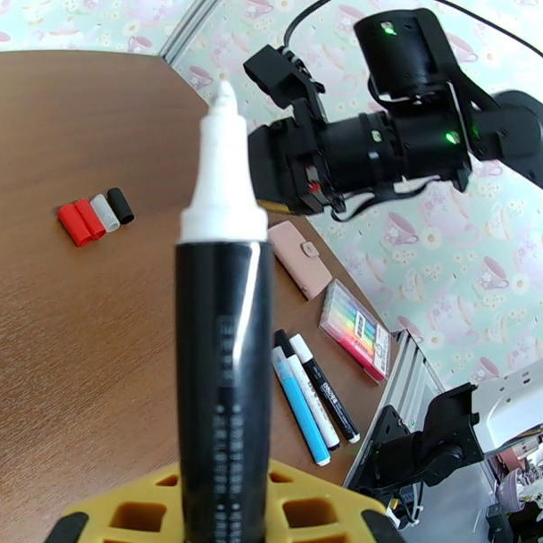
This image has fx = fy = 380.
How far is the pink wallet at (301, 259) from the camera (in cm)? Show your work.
Real span ≈ 10.4 cm
Edge pixels: (276, 225), (323, 289)
Apparent span = √((323 - 276)² + (289 - 225)²) = 79 px
Distance from the camera = focal length × real span / apparent span = 380 × 10.4 / 79 = 50.0 cm
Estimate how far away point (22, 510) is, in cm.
17.4
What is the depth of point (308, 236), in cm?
57.1
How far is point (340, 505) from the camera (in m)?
0.06
